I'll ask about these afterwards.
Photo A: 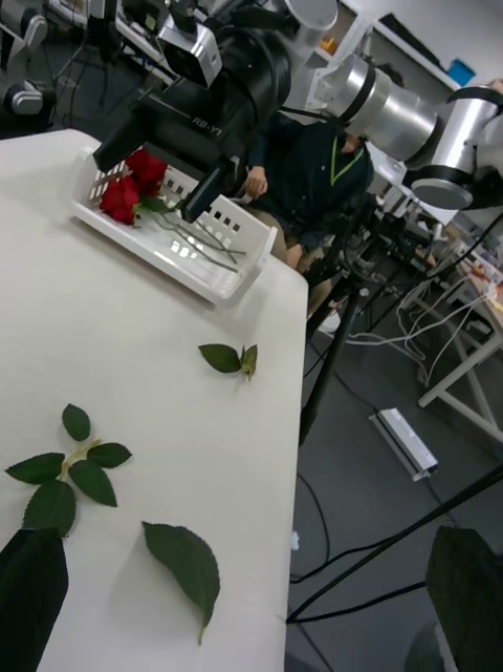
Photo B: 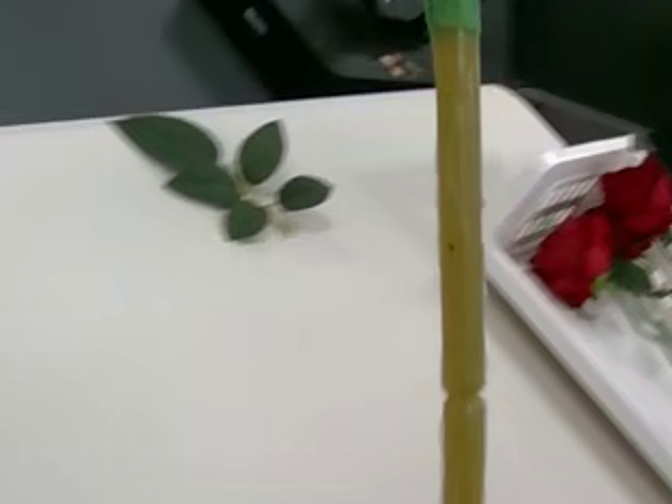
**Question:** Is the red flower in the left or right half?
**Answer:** right

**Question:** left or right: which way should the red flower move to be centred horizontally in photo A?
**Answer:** right

